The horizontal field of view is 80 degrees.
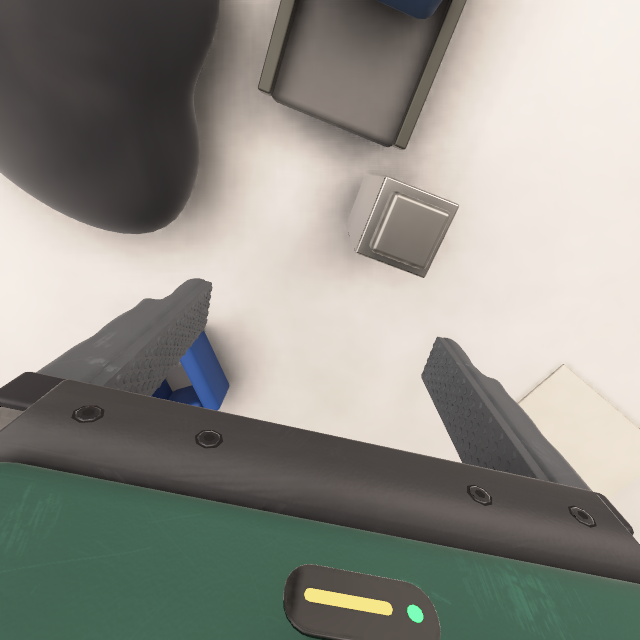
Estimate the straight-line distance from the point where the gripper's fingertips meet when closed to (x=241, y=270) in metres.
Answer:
0.075

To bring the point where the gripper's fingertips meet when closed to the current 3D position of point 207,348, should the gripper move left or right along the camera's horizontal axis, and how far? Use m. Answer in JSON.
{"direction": "left", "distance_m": 0.072}

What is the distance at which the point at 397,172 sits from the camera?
0.685 feet

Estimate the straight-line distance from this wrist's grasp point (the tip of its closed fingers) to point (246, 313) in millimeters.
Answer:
73

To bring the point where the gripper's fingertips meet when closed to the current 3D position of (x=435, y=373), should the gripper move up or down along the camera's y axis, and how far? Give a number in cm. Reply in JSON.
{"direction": "down", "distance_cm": 1.9}

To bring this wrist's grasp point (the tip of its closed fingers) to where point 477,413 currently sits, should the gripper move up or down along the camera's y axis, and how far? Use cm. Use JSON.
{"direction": "down", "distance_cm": 2.7}

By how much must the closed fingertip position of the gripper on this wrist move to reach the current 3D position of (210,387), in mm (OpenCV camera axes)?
(-67, 35, 43)

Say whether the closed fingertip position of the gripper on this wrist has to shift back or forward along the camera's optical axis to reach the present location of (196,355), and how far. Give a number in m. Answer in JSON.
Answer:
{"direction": "forward", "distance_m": 0.037}

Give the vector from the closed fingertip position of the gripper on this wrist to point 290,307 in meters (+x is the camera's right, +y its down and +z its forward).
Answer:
(-0.019, -0.014, 0.053)

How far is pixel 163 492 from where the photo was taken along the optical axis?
0.054m

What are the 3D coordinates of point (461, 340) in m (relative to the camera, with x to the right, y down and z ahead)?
(0.092, 0.013, 0.245)

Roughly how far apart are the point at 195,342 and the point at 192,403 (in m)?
0.039

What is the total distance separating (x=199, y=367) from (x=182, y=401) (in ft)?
0.107

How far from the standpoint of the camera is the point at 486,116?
19.8 centimetres

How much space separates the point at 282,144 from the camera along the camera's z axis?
0.204 m

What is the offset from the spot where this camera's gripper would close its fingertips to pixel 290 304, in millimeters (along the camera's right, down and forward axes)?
(-19, -15, 52)

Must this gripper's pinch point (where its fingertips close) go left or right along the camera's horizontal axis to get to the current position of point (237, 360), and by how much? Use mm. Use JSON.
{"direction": "left", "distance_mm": 56}

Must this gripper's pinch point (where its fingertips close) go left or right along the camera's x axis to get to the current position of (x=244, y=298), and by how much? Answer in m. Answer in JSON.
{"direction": "left", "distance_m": 0.048}

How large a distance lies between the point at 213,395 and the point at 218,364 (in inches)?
1.00

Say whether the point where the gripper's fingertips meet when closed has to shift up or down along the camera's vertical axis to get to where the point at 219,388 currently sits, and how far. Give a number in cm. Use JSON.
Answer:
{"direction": "down", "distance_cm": 3.8}
